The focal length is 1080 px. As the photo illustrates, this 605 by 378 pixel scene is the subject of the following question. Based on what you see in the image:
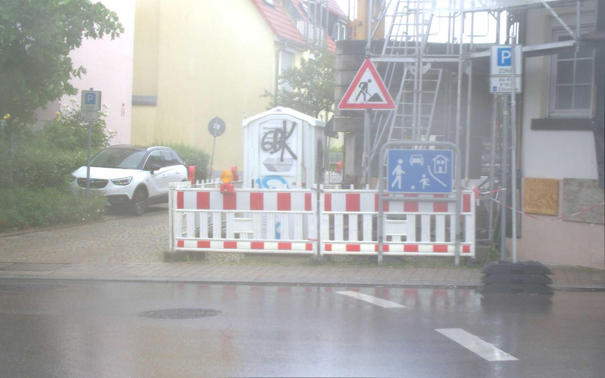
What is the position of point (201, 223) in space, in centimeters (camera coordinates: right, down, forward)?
(-161, 62, 1763)

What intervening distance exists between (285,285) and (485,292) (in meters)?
2.46

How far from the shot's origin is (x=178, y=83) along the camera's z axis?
4170 centimetres

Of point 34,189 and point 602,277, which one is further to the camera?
point 34,189

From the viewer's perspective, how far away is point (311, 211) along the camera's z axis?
15.1m

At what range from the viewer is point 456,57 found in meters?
18.3

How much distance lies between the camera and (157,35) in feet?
142

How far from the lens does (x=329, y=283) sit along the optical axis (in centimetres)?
1327

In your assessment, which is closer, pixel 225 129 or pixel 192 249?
pixel 192 249

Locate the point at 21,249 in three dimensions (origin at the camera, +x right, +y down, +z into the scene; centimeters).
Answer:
(-450, 103, 1740)

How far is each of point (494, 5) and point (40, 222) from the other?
33.7 ft

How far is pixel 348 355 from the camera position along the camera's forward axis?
8544 mm

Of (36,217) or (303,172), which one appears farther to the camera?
(36,217)

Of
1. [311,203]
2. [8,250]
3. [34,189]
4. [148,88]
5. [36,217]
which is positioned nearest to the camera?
[311,203]

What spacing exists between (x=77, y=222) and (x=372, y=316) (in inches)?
492

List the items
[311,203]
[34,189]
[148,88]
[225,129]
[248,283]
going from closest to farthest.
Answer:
[248,283], [311,203], [34,189], [225,129], [148,88]

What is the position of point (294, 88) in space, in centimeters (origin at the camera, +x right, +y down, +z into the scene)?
(-23, -341, 3852)

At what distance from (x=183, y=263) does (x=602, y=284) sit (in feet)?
19.1

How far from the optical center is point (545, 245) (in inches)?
605

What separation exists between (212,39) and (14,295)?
29.6m

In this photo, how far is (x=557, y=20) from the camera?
15475 mm

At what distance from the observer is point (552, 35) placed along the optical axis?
15456 millimetres

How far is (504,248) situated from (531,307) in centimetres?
451
